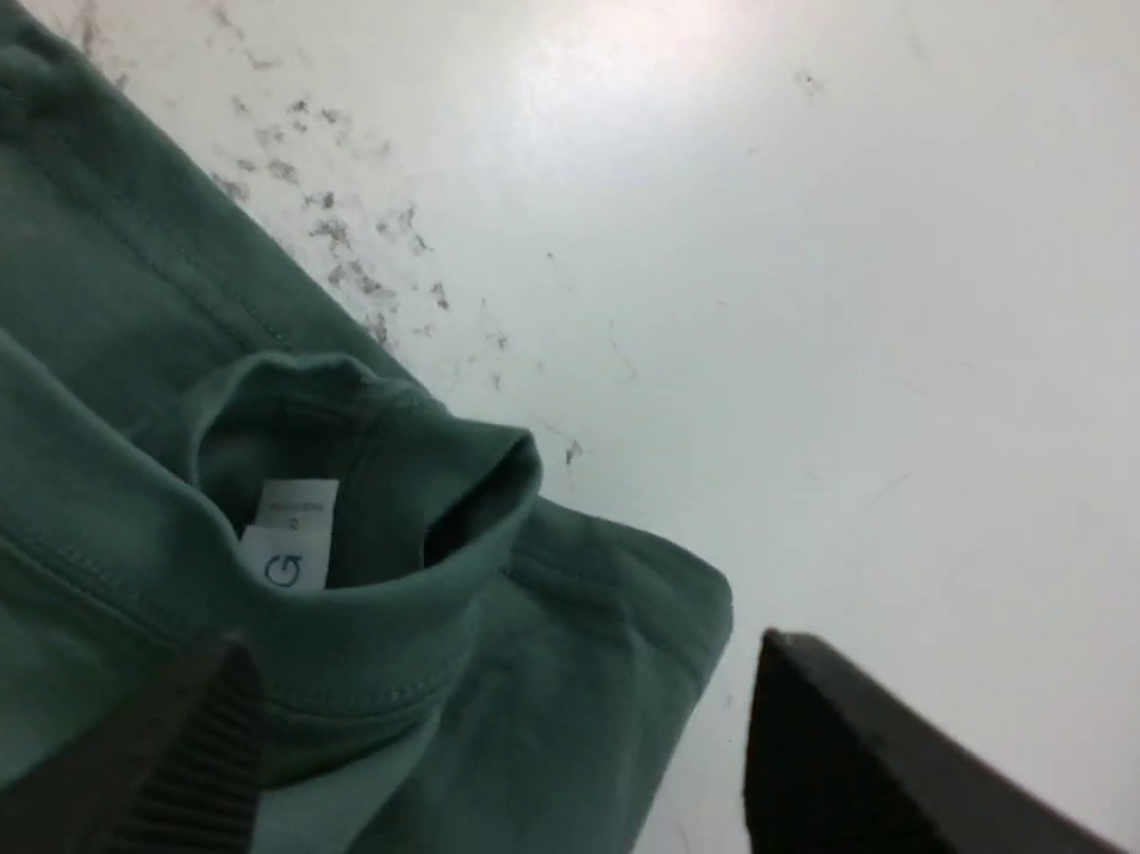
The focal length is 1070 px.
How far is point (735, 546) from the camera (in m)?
0.309
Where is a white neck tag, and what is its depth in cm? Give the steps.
Pixel: (291, 533)
Edges: (246, 527), (331, 537)
Apparent size = sqrt((331 - 246)^2 + (537 - 527)^2) = 86 px
Real size ≈ 1.7 cm
Depth = focal length * real size / apparent size = 1070 * 1.7 / 86 = 21.2 cm
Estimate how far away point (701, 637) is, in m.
0.272
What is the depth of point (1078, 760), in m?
0.382
